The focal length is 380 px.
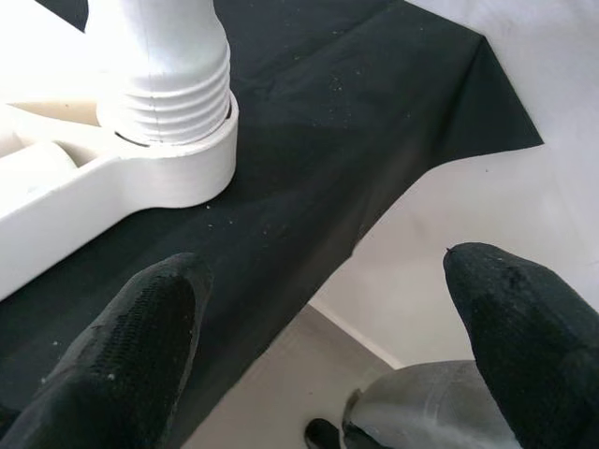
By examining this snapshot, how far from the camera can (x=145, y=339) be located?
0.223ft

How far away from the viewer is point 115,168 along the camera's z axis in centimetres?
19.0

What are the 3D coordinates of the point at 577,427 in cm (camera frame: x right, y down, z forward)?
(4.3, 3.2, 6.1)

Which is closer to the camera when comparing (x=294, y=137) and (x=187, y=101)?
(x=187, y=101)

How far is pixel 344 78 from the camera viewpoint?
1.105 feet

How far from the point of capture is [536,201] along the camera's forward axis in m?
0.470

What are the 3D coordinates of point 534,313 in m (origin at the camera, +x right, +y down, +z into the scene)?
(0.041, 0.016, 0.069)

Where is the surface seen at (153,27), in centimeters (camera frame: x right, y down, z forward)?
(-6.3, -8.2, 15.8)

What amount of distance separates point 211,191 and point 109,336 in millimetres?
176

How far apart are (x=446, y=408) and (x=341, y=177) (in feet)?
0.737

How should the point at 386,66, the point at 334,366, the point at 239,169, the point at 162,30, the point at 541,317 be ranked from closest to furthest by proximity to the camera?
1. the point at 541,317
2. the point at 162,30
3. the point at 239,169
4. the point at 386,66
5. the point at 334,366

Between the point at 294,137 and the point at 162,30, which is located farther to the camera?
the point at 294,137

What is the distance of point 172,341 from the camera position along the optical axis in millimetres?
75

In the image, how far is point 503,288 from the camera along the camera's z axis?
0.078 metres

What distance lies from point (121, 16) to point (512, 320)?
0.572 ft

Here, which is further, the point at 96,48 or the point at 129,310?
the point at 96,48

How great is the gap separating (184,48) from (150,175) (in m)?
0.069

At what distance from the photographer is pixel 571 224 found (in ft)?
1.523

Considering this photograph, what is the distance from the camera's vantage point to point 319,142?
288mm

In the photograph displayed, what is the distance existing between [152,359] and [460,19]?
1.524 feet

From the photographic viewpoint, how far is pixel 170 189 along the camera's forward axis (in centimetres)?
21.4

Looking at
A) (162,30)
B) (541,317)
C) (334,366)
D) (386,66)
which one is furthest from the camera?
(334,366)

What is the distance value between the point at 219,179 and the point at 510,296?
188mm
